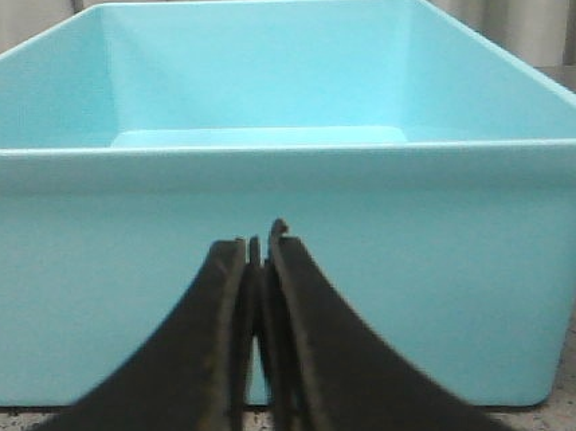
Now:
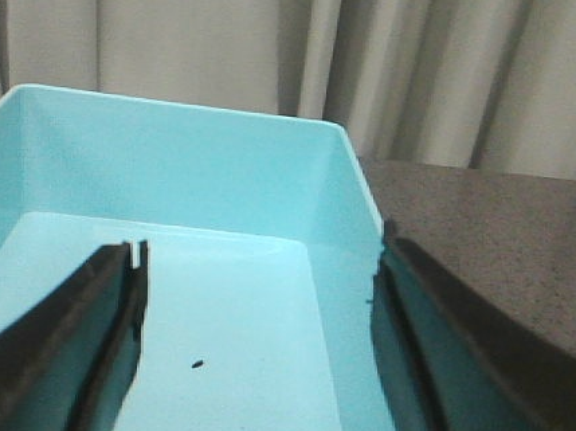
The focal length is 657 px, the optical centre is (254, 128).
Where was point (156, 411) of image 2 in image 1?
hidden
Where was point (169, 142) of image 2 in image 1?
[248, 41]
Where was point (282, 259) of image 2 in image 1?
[380, 140]
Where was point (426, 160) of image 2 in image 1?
hidden
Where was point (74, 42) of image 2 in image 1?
out of view
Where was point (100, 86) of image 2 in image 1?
hidden
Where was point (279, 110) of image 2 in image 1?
hidden
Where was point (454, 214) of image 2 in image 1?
hidden
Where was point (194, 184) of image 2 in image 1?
[278, 81]
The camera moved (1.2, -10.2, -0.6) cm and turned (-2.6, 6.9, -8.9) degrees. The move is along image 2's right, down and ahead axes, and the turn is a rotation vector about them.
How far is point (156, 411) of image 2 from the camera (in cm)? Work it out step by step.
In image 1: hidden, so can't triangulate
Estimated depth ≈ 34.5 cm
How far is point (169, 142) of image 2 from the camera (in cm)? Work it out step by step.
In image 1: (248, 41)
Lens distortion: small
With the camera's turn undone = (248, 41) rotated by (2.6, -6.9, 8.9) degrees = (185, 4)
Parallax in y = 4 - 142 = -138 px
Pixels from centre = 4 - 128 = -124 px
Depth = (focal length * move down - pixels from centre * move ahead) / parallax = (657 * (-10.2) - (-124) * (-0.6)) / (-138) = (-6701.4 - 74.4) / (-138) = -6775.8 / (-138) = 49.1 cm
